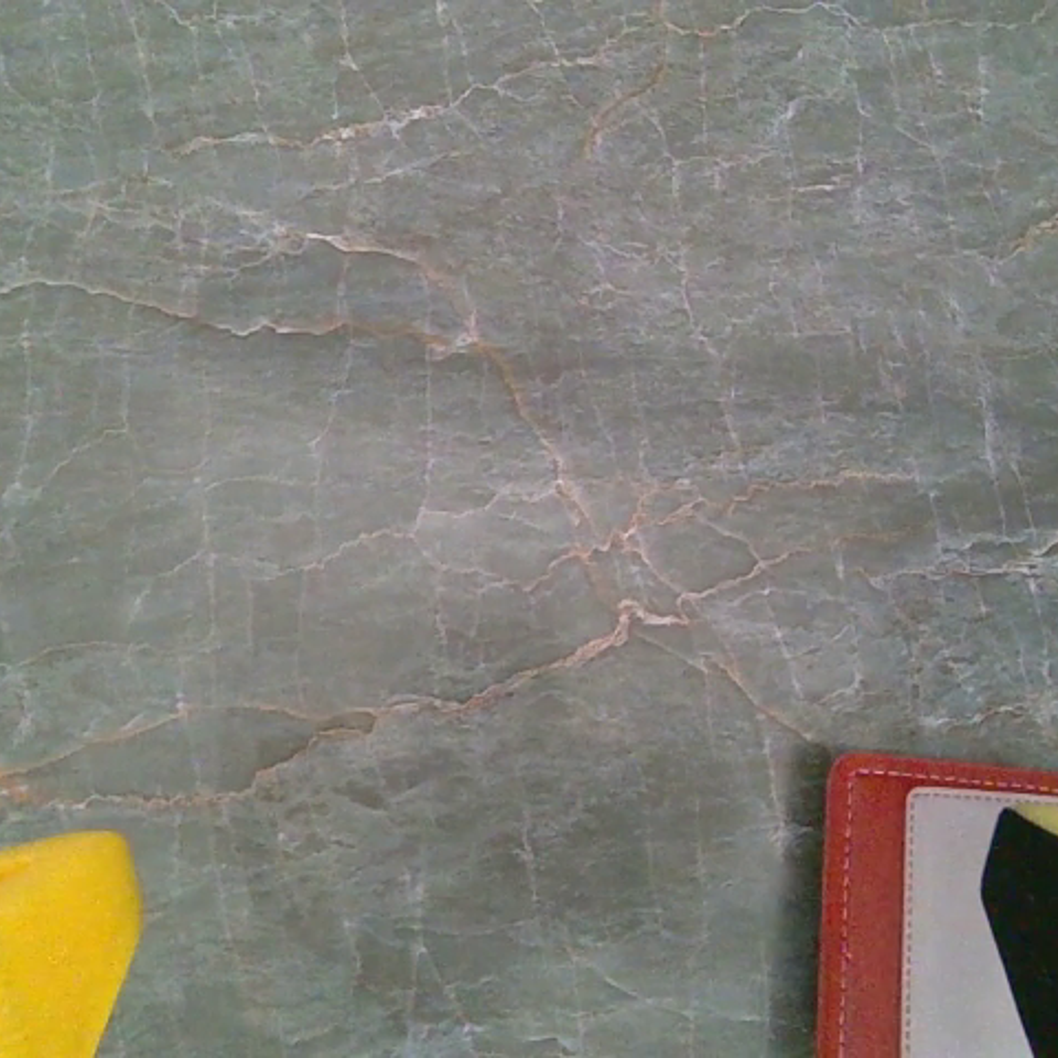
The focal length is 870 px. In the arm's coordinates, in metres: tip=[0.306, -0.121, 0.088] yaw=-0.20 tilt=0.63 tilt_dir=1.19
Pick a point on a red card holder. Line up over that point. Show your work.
Red card holder: pixel (869, 787)
Spot straight below the gripper: (512, 775)
Offset right in the picture ≈ 0.071 m
Offset up in the picture ≈ -0.004 m
Picture right, in the arm's axes = (cos(yaw), sin(yaw)) = (cos(-0.20), sin(-0.20)) = (0.980, -0.199)
Picture up, in the arm's axes = (-sin(yaw), cos(yaw)) = (0.199, 0.980)
Move = offset right × picture right + offset up × picture up = 0.071 × (0.980, -0.199) + (-0.004) × (0.199, 0.980) = (0.069, -0.018) m
Target = tip + move = (0.306, -0.121) + (0.069, -0.018) = (0.375, -0.139) m
Length of the move = √(0.069² + (-0.018)²) = 0.071 m
Lined up before moving (within 0.02 m)? 0.071 ≥ 0.02, so no
